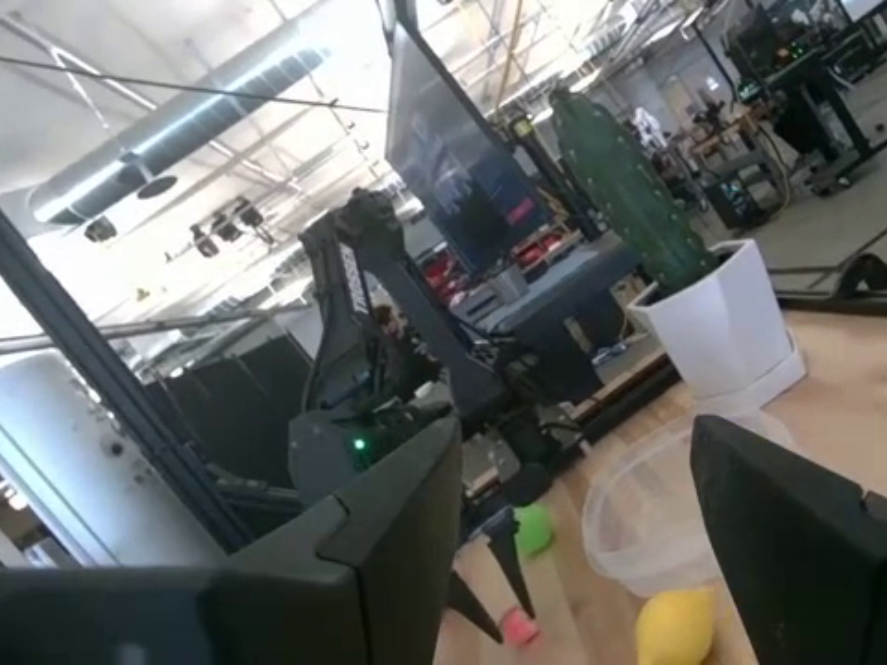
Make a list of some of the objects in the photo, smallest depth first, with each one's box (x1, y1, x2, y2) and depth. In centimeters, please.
yellow lemon: [636, 589, 715, 665]; 34.9 cm
clear plastic container: [582, 412, 793, 597]; 51.8 cm
white plant pot: [628, 240, 806, 416]; 56.8 cm
green cactus: [551, 89, 719, 294]; 56.9 cm
large black monitor: [386, 22, 551, 275]; 126.5 cm
large black monitor: [728, 6, 787, 79]; 469.1 cm

